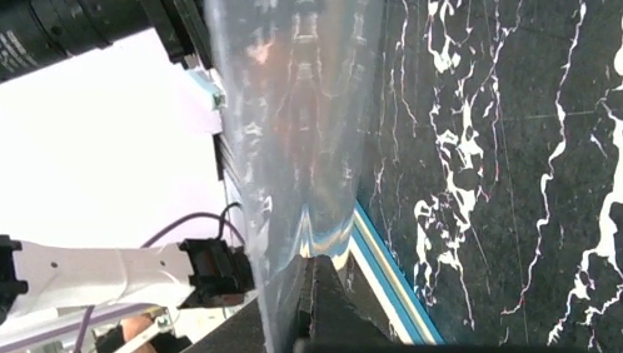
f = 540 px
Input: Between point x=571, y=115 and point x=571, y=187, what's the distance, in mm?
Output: ~33mm
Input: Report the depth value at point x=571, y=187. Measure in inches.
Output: Point x=571, y=187 sits about 9.6in away.
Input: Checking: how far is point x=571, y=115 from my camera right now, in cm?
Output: It's roughly 23.4cm from the lens.
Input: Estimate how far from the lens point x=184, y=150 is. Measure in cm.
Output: About 94.2cm.
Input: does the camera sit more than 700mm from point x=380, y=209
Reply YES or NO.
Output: NO
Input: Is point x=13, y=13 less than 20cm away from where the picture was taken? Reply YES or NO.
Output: NO
